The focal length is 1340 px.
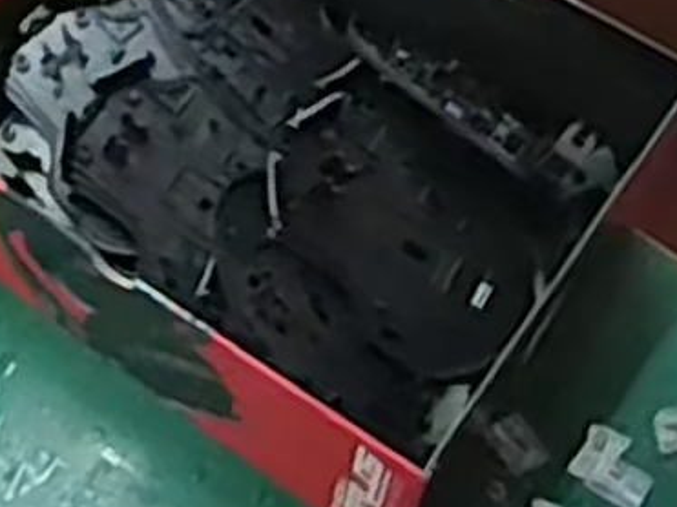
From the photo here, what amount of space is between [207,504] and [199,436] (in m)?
0.026

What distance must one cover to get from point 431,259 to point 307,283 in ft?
0.167

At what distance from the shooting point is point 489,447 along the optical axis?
0.511 m

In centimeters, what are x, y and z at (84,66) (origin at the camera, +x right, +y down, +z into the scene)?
(-10.1, -7.5, 52.6)

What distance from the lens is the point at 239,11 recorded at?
1.812 ft

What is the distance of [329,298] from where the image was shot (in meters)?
0.486

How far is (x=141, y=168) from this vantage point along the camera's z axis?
1.682ft

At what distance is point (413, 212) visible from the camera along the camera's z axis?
1.676 ft

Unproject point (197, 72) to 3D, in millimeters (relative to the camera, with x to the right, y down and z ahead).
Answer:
(-56, -72, 530)

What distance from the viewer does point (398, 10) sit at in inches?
20.84

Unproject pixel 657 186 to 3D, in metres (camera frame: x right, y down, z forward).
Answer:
(0.329, -0.071, 1.447)

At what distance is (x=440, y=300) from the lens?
0.502 m

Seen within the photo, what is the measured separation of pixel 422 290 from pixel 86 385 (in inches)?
5.18

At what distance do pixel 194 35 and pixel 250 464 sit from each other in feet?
0.562

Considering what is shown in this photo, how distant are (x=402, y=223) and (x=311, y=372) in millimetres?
73

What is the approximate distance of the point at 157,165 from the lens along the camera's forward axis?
51.3 centimetres

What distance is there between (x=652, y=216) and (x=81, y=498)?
1.060 metres

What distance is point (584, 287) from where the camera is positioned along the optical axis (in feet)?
1.774
